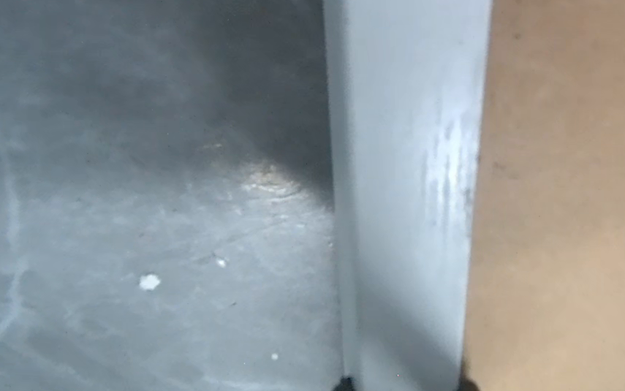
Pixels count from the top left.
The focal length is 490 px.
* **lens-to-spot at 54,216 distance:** 0.125 metres
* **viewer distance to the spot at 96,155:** 0.116 metres
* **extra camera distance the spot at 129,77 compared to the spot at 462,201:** 0.033 metres
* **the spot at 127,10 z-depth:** 0.099 metres
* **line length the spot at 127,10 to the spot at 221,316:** 0.077 metres
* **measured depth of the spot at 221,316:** 0.143 metres
